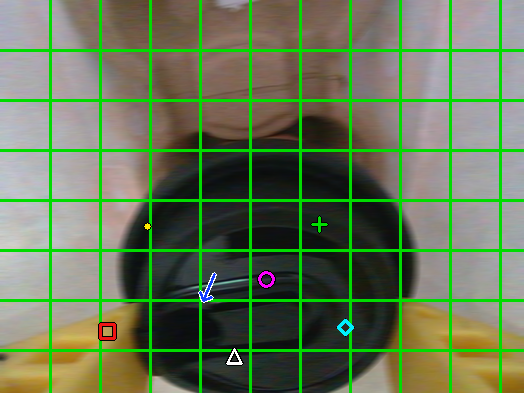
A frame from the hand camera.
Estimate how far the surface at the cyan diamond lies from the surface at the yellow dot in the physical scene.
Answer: about 6.0 centimetres
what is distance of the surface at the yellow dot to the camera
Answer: about 8.6 centimetres
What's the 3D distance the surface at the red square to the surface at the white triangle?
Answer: about 3.5 centimetres
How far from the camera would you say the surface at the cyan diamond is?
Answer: about 8.6 centimetres
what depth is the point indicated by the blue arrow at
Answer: about 8.1 centimetres
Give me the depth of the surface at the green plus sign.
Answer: about 7.3 centimetres
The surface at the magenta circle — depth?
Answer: about 7.9 centimetres
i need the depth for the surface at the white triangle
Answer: about 9.0 centimetres
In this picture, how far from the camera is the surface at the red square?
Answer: about 7.3 centimetres
